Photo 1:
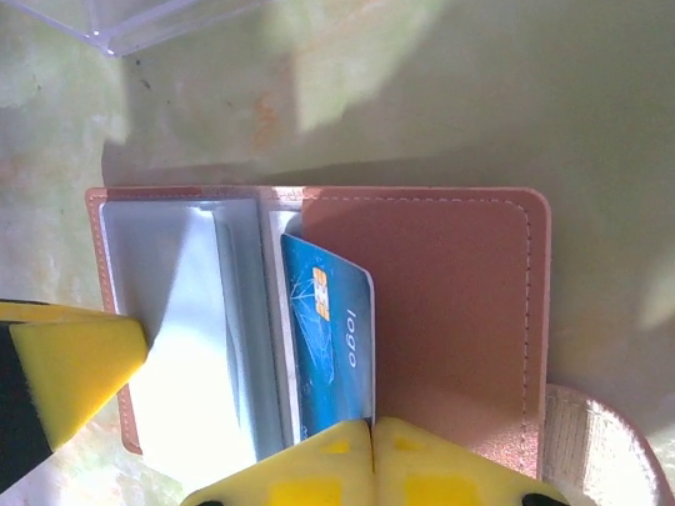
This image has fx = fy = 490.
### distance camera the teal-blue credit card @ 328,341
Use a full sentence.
From the lens, the teal-blue credit card @ 328,341 is about 116mm away.

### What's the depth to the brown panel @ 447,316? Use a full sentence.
The distance between the lens and the brown panel @ 447,316 is 106mm.

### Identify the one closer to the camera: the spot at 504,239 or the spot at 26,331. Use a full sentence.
In this photo, of the spot at 504,239 and the spot at 26,331, the one closer to the camera is the spot at 504,239.

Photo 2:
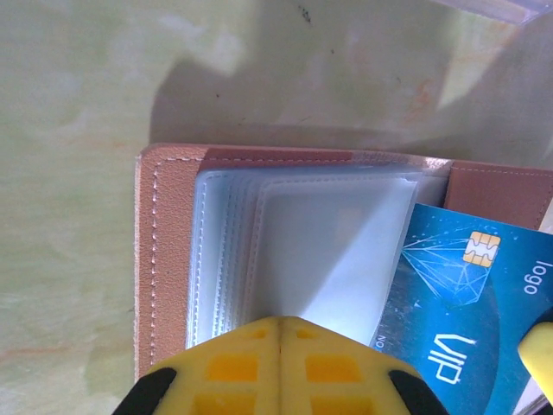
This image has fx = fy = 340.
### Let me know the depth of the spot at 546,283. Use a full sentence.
The camera sees the spot at 546,283 at a depth of 100mm.

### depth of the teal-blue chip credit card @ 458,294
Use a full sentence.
The camera sees the teal-blue chip credit card @ 458,294 at a depth of 108mm.

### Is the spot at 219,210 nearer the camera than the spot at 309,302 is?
Yes

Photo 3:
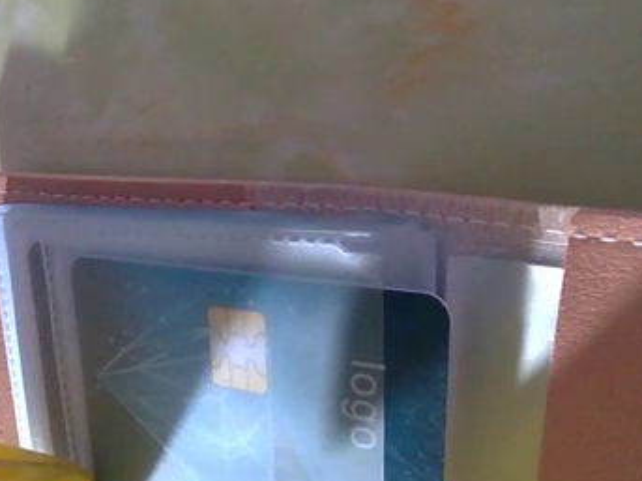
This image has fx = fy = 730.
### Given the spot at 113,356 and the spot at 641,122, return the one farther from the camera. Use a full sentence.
Of the spot at 113,356 and the spot at 641,122, the more remote from the camera is the spot at 113,356.

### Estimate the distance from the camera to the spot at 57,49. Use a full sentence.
The spot at 57,49 is at a depth of 115mm.

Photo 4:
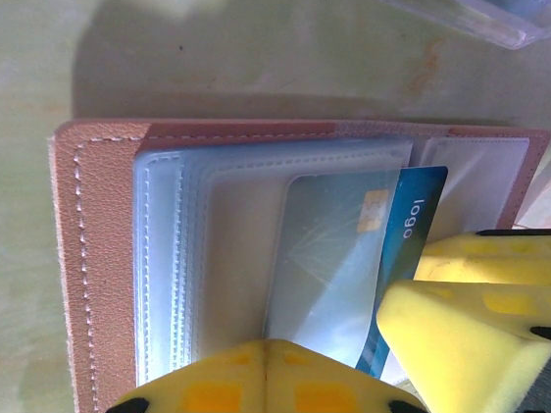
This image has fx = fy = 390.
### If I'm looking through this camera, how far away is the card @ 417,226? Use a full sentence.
The distance from the camera to the card @ 417,226 is 107mm.

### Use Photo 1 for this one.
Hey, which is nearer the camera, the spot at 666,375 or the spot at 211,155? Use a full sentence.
From the camera's viewpoint, the closer of the spot at 666,375 and the spot at 211,155 is the spot at 666,375.

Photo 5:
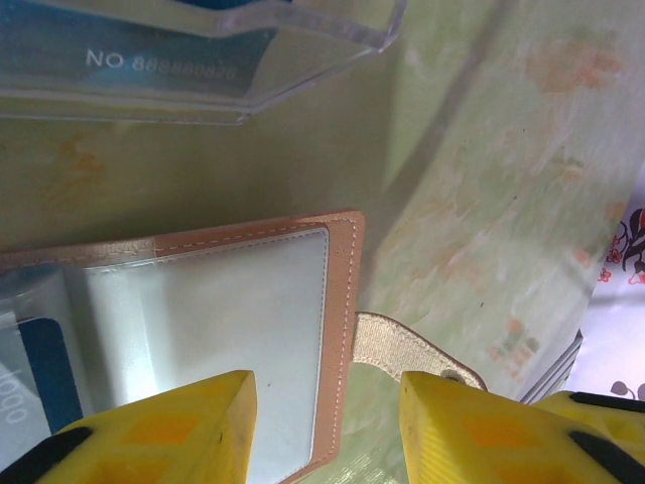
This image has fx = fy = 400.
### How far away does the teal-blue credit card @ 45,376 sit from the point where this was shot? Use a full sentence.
The camera is separated from the teal-blue credit card @ 45,376 by 76mm.

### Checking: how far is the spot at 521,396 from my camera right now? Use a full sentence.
From where the picture was taken, the spot at 521,396 is about 445mm away.

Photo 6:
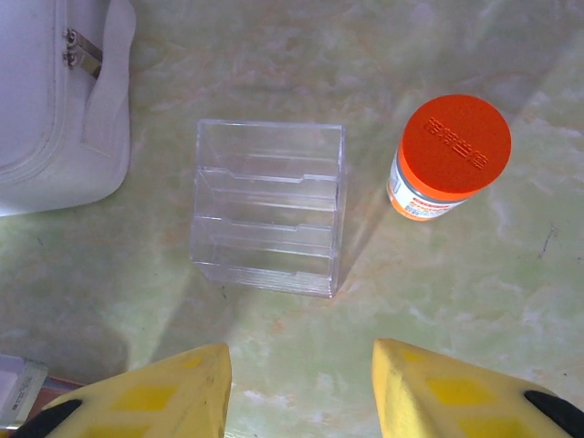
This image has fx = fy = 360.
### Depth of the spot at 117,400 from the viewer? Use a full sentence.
Relative to the camera, the spot at 117,400 sits at a depth of 66mm.

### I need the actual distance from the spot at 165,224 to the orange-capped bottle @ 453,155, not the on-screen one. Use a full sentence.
The 3D distance between the spot at 165,224 and the orange-capped bottle @ 453,155 comes to 240mm.

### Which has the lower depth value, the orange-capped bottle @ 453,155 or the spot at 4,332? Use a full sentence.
Out of the orange-capped bottle @ 453,155 and the spot at 4,332, closest to the camera is the orange-capped bottle @ 453,155.

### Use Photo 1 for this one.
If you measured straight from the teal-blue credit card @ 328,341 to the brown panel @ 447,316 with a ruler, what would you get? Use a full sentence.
distance from the teal-blue credit card @ 328,341 to the brown panel @ 447,316 is roughly 29mm

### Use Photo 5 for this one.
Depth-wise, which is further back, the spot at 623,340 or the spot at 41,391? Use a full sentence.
For the spot at 623,340 versus the spot at 41,391, the deeper object is the spot at 623,340.

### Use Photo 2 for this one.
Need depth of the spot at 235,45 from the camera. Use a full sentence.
By my estimate, the spot at 235,45 is 74mm from the camera.

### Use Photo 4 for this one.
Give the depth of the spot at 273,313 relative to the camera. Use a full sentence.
In camera coordinates, the spot at 273,313 has a depth of 91mm.

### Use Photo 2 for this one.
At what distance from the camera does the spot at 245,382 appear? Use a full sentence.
The spot at 245,382 appears at a camera distance of 60mm.

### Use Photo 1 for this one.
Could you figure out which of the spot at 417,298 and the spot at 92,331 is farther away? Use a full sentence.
As for the spot at 417,298 and the spot at 92,331, the farther away is the spot at 92,331.

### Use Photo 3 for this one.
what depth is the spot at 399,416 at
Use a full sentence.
The z-distance from the camera to the spot at 399,416 is 85mm.

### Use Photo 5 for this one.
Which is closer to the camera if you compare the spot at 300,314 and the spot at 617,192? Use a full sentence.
Of the spot at 300,314 and the spot at 617,192, the lower depth value goes to the spot at 300,314.

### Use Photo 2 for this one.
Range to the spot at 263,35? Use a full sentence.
Measured from the camera, the spot at 263,35 is 76mm away.

